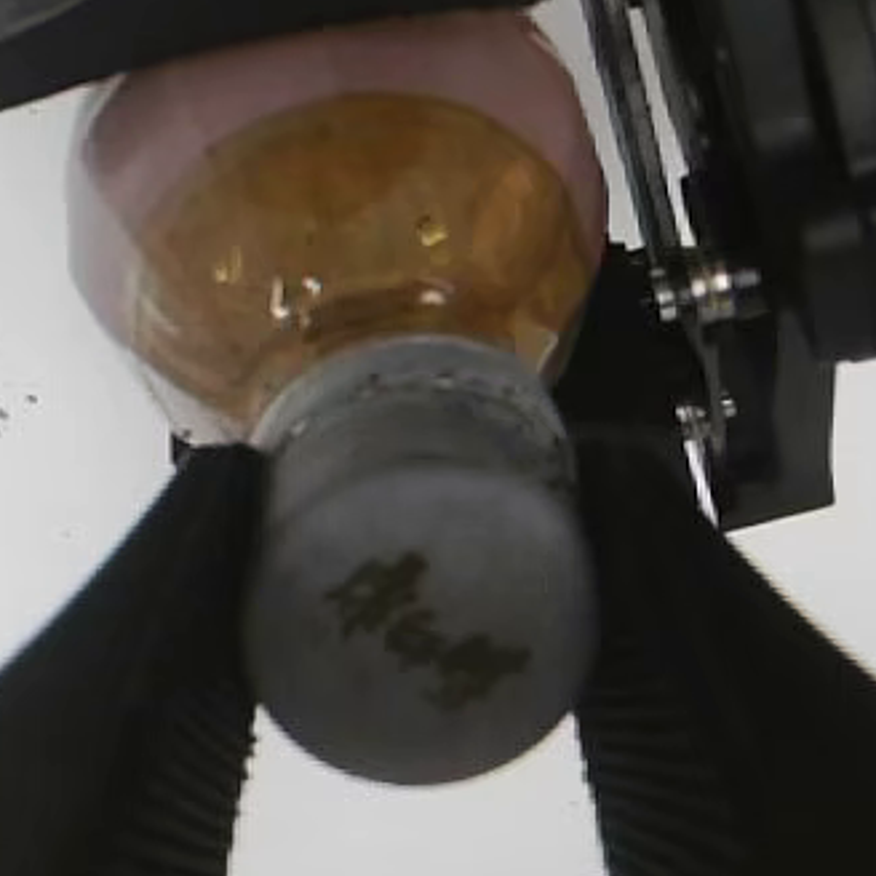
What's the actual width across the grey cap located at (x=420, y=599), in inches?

Just about 1.0in.

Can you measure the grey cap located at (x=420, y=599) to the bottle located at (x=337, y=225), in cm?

Just about 4.0cm.

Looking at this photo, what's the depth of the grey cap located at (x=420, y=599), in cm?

Close to 10.2cm.

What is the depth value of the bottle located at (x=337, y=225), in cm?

12.7cm.

